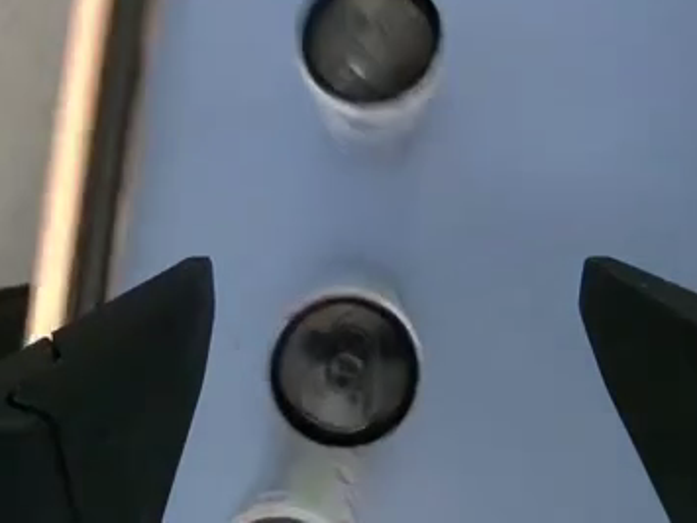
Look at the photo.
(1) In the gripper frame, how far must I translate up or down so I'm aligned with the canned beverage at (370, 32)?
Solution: Roughly 2.4 cm up.
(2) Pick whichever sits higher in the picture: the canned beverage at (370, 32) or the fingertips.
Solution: In the picture, the canned beverage at (370, 32) appears higher than the fingertips.
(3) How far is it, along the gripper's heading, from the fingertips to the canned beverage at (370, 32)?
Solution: Approximately 13.9 cm.
